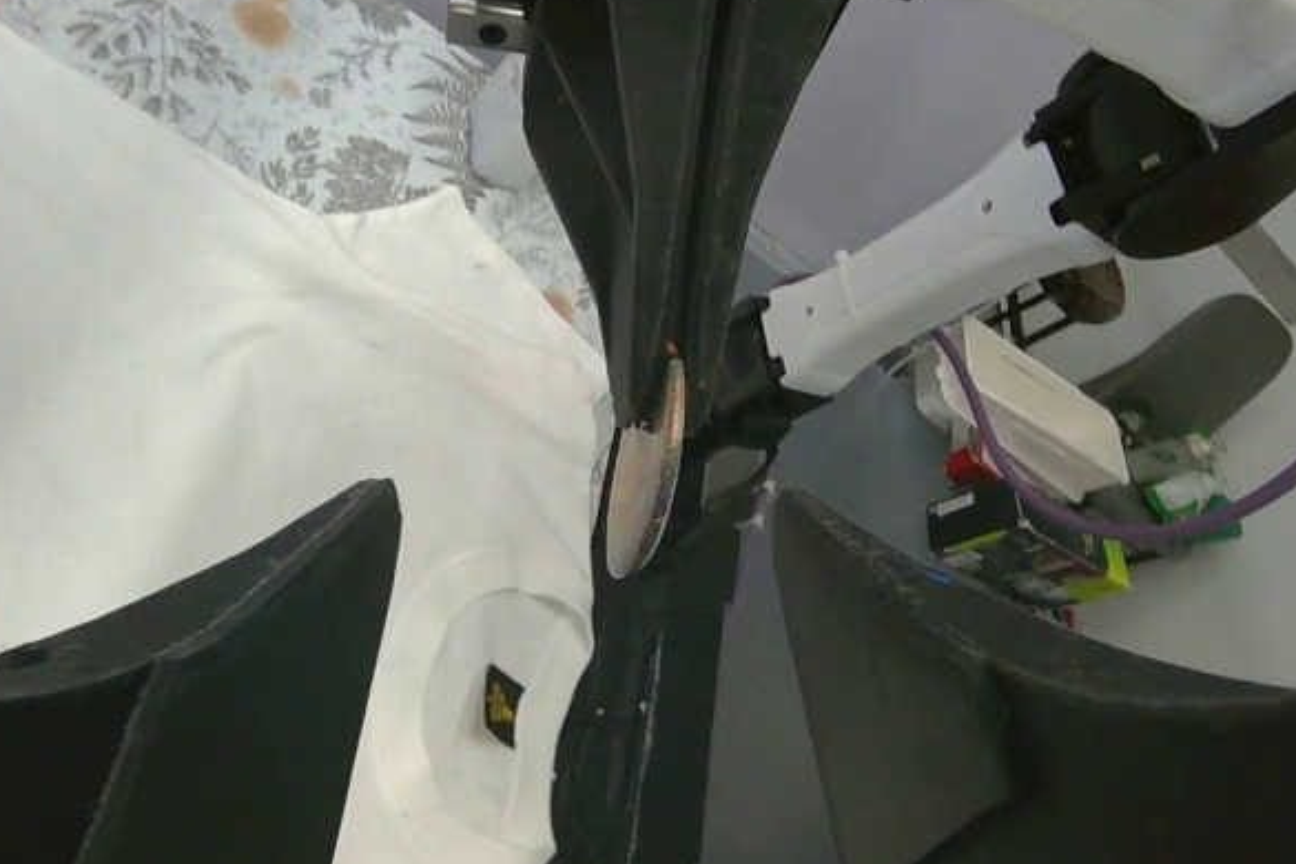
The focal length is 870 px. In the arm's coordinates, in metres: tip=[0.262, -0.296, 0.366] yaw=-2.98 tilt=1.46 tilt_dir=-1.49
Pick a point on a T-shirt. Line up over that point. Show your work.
T-shirt: pixel (156, 357)
Where the gripper would land: (150, 766)
Error right in the picture ≈ -0.050 m
Error up in the picture ≈ 0.197 m
Picture right, in the arm's axes = (cos(yaw), sin(yaw)) = (cos(-2.98), sin(-2.98)) = (-0.987, -0.161)
Picture up, in the arm's axes = (-sin(yaw), cos(yaw)) = (0.161, -0.987)
Move = error right × picture right + error up × picture up = -0.050 × (-0.987, -0.161) + 0.197 × (0.161, -0.987) = (0.081, -0.186) m
New position = tip + move = (0.262, -0.296) + (0.081, -0.186) = (0.343, -0.482) m
Length of the move = √(0.081² + (-0.186)²) = 0.203 m
Lined up before moving (within 0.02 m)? 0.203 ≥ 0.02, so no
